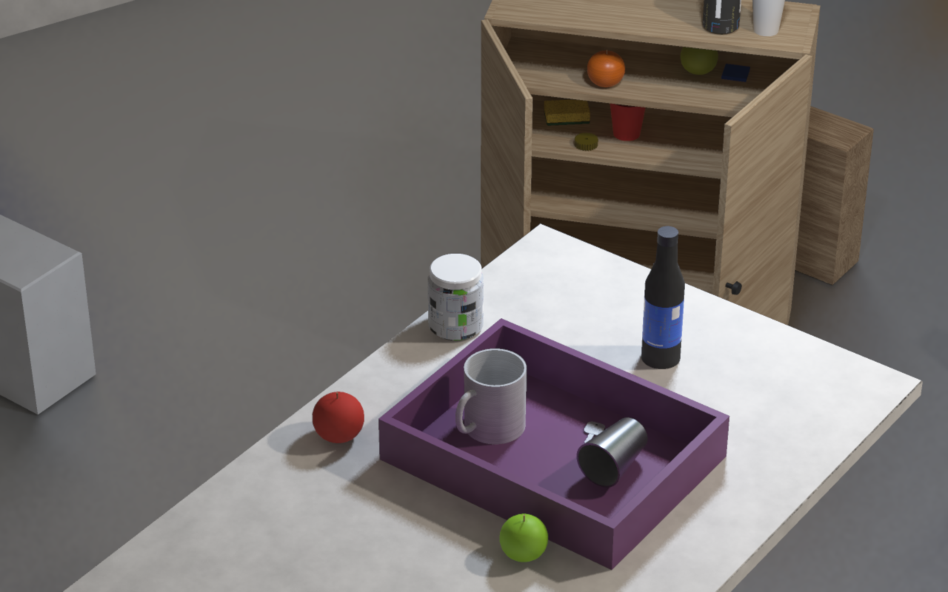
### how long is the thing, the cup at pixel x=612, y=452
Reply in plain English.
Looks like 11 cm.

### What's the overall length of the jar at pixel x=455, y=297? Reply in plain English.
I'd guess 13 cm.

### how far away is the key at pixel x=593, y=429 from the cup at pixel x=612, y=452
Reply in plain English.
Roughly 15 cm.

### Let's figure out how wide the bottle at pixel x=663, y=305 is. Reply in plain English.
6 cm, roughly.

